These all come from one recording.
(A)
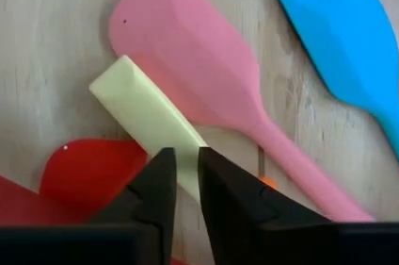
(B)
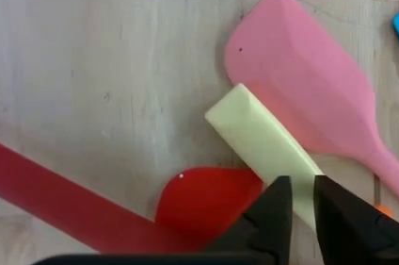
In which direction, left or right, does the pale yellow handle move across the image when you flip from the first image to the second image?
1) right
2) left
1

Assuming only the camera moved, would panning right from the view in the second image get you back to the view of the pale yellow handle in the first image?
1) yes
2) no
1

